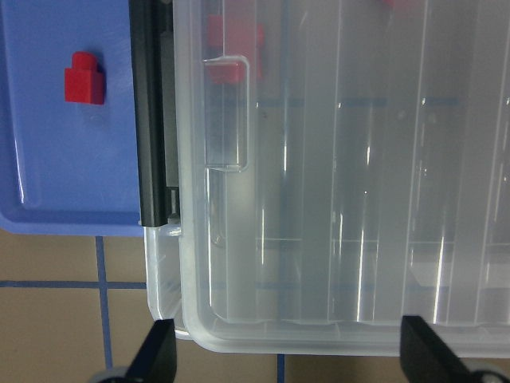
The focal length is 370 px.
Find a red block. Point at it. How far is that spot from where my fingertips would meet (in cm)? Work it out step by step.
Where the fingertips would meet: pixel (285, 325), depth ≈ 16.0 cm
Red block: pixel (84, 83), depth ≈ 41.5 cm
Forward = object depth - fingertip depth = 41.5 - 16.0 = 25.5 cm
Right of the fingertips ≈ -20.7 cm
Down from the fingertips ≈ -18.1 cm
Distance = √(forward² + right² + down²) = √(25.5² + (-20.7)² + (-18.1)²) = 37.5 cm
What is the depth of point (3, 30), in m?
0.434
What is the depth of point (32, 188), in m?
0.469
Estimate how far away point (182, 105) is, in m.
0.276
